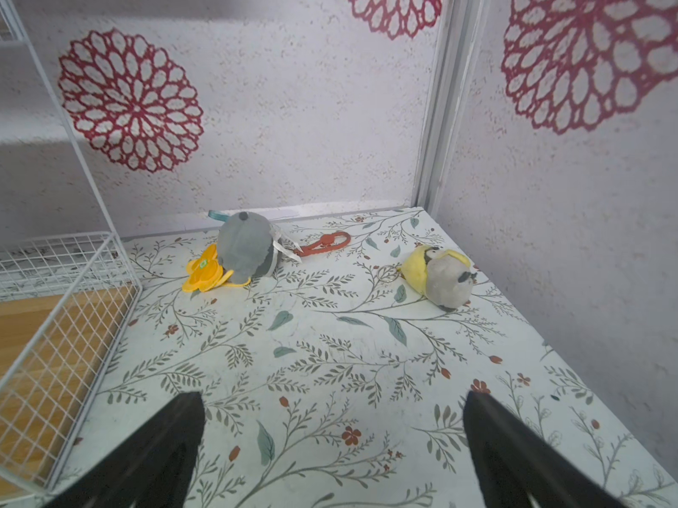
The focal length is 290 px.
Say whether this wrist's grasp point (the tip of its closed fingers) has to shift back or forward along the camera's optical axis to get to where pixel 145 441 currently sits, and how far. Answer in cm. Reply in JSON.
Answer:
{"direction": "back", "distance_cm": 2.3}

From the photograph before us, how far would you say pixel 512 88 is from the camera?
36.0 centimetres

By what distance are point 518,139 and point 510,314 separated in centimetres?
20.3

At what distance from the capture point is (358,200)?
553 mm

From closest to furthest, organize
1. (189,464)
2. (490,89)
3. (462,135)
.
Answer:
1. (189,464)
2. (490,89)
3. (462,135)

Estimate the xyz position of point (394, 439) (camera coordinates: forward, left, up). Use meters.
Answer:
(0.234, -0.045, -0.140)

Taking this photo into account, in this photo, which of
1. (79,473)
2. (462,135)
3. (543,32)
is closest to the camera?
(79,473)

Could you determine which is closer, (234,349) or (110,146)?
(234,349)

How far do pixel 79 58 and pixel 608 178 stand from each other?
61.0 cm

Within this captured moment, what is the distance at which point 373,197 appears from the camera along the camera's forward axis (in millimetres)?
557

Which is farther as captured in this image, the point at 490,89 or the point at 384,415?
the point at 490,89

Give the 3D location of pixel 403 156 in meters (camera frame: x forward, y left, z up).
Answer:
(0.528, -0.119, 0.169)

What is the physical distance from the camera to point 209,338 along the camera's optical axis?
0.303 meters

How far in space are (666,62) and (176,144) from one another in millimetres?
540

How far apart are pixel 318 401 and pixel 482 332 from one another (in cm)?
19.2

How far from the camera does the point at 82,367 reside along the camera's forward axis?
0.849ft

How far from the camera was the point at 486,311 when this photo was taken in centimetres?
34.3

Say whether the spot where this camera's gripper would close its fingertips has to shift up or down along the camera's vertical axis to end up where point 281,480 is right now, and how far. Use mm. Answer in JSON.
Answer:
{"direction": "down", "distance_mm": 106}

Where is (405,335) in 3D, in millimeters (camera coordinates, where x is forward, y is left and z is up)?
(313, -72, -83)

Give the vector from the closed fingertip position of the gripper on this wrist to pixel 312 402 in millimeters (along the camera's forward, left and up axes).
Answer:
(158, 23, -74)

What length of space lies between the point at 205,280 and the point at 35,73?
32.8 cm

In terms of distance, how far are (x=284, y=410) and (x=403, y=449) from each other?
0.336 feet

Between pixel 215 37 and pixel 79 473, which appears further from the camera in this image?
pixel 215 37

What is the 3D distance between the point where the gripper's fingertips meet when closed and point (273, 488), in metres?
0.163

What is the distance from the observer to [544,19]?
0.309 m

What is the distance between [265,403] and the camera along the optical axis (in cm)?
25.3

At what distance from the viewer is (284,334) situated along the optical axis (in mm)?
310
